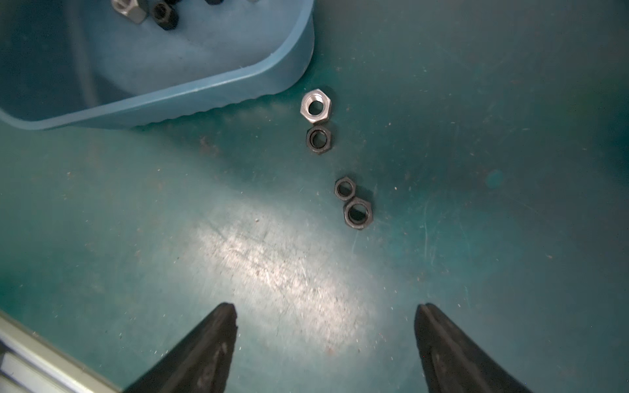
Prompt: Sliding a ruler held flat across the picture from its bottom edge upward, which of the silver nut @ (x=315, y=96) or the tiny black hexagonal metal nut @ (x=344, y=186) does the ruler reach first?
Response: the tiny black hexagonal metal nut

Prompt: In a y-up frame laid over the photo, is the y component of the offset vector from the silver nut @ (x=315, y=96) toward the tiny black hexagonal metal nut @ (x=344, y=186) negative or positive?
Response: negative

